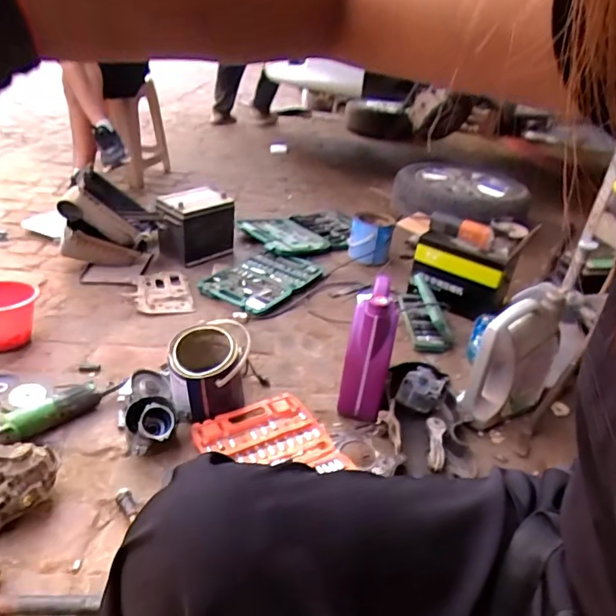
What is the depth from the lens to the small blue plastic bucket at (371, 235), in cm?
178.6
